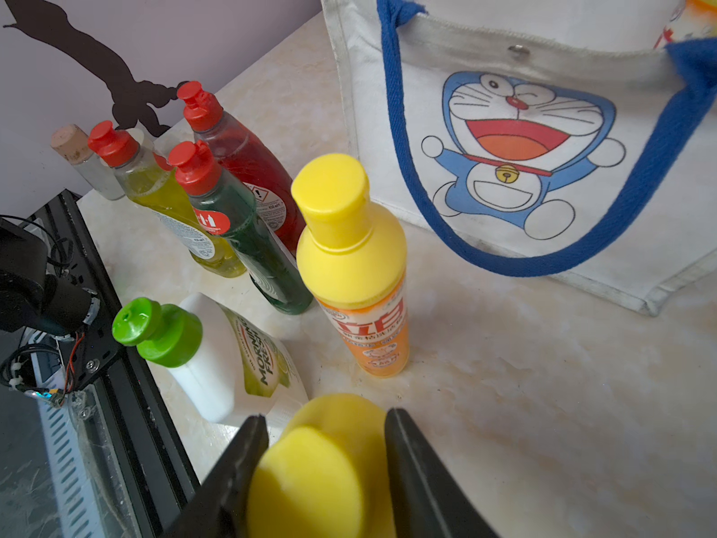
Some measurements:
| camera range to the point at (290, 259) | 29cm |
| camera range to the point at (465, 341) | 31cm |
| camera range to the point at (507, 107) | 24cm |
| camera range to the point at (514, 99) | 23cm |
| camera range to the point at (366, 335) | 18cm |
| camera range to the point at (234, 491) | 7cm |
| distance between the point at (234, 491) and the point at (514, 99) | 26cm |
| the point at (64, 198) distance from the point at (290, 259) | 56cm |
